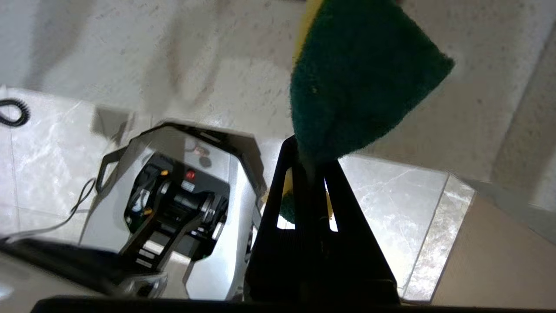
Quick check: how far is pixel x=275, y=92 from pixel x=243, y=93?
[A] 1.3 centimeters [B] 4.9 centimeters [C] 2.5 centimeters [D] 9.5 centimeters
C
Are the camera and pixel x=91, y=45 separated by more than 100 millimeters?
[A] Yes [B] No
A
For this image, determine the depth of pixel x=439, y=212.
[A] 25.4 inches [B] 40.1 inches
B
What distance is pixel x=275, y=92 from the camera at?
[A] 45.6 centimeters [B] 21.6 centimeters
B
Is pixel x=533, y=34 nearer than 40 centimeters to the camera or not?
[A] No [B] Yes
B
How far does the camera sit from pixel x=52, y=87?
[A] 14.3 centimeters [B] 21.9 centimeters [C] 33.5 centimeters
B
